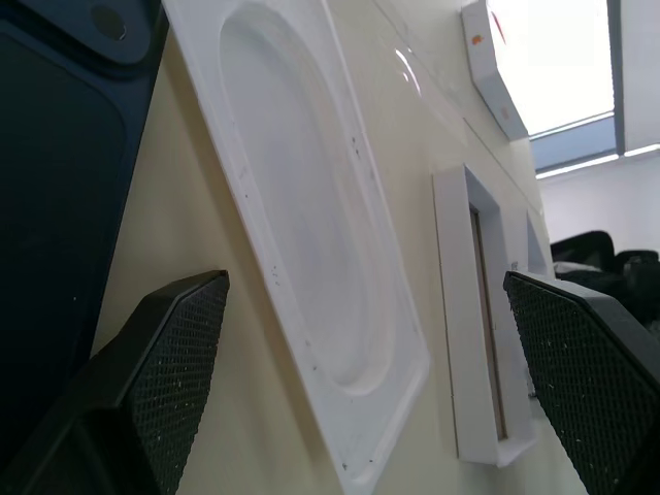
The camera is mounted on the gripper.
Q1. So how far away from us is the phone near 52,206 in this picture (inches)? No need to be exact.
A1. Somewhere near 3 inches.

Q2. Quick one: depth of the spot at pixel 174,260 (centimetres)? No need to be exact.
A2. Approximately 10 centimetres.

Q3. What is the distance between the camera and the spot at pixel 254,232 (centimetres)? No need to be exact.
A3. Depth: 12 centimetres.

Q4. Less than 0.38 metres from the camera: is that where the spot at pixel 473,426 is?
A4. yes

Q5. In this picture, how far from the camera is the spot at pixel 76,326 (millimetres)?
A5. Around 71 millimetres.

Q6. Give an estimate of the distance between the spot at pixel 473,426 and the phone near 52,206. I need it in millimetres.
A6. approx 231 millimetres

